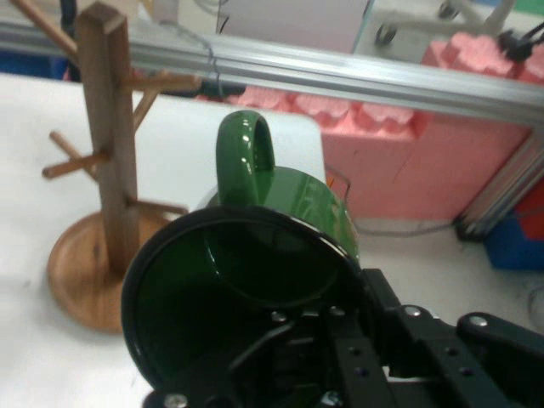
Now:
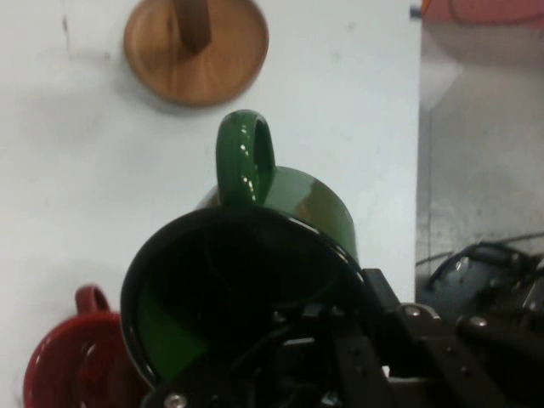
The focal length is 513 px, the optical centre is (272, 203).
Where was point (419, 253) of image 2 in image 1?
out of view
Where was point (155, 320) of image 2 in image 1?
moved
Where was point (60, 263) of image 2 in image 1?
out of view
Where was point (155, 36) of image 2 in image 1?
[81, 263]
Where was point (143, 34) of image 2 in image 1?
[68, 262]
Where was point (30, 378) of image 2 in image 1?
out of view
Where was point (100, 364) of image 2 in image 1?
out of view
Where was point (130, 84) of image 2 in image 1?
[51, 313]
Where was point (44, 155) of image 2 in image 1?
out of view
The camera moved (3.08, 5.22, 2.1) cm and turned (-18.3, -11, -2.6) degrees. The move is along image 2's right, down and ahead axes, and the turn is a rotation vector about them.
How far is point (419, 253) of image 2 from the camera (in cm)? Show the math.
Same point in image 1: out of view, so can't triangulate
Depth: about 109.7 cm
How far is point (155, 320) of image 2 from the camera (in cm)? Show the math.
Same point in image 1: it moved, so can't triangulate
Depth: about 18.7 cm
